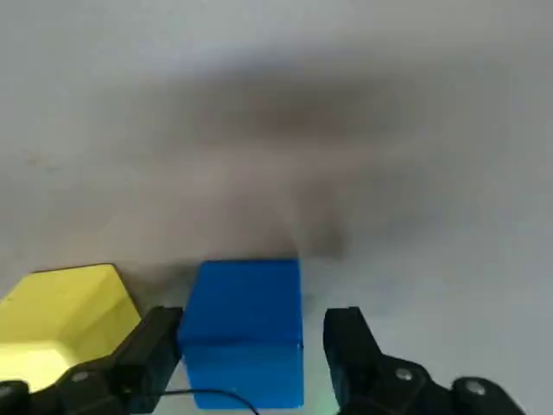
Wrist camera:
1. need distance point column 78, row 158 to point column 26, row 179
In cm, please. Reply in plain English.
A string stretched from point column 78, row 158 to point column 26, row 179 would measure 2.8 centimetres.
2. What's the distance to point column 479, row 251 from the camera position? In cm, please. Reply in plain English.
Point column 479, row 251 is at a depth of 16.2 centimetres.
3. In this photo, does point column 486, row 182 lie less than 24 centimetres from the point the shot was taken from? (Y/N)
Y.
